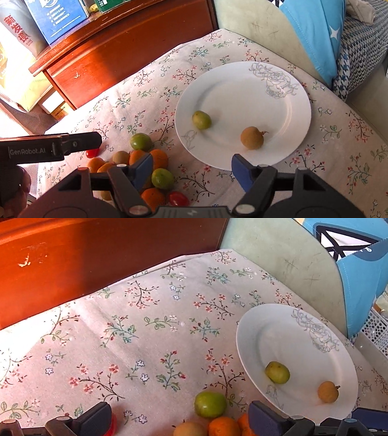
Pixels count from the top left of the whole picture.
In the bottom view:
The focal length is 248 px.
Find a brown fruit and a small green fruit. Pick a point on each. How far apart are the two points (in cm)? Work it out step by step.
Brown fruit: pixel (328, 392), depth ≈ 26.1 cm
Small green fruit: pixel (277, 371), depth ≈ 27.0 cm
Difference across the image ≈ 7.5 cm
Depth difference = 27.0 - 26.1 = 0.9 cm
Straight-line distance = √(difference across the image² + depth difference²) = √(7.5² + 0.9²) = 7.6 cm
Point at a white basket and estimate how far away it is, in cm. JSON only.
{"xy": [385, 339], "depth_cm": 93.5}
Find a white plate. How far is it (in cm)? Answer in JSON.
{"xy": [342, 355], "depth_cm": 32.8}
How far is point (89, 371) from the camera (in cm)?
24.7
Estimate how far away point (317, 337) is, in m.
0.350
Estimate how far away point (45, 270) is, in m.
0.257
